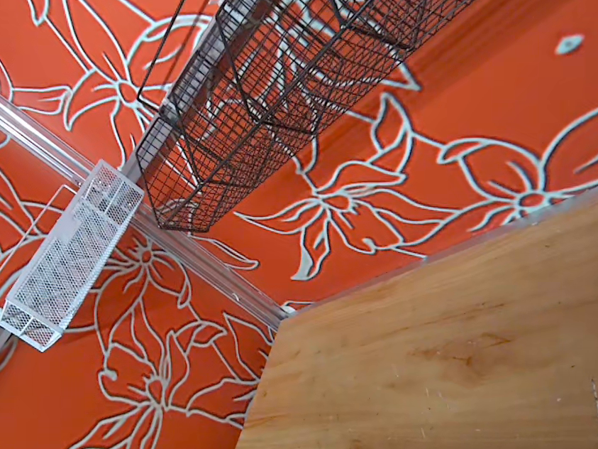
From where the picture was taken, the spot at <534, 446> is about 42.6 cm away.
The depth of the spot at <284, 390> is 77.4 cm.
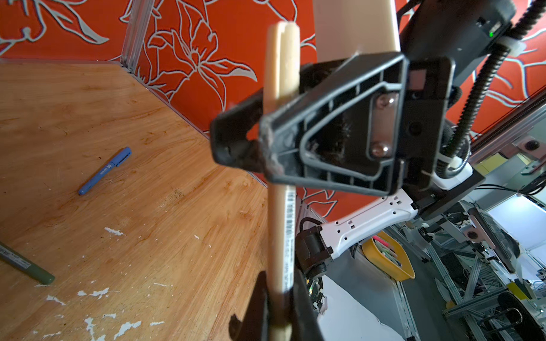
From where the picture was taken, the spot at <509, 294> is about 149.9 cm away.
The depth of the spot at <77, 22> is 52.7 cm.
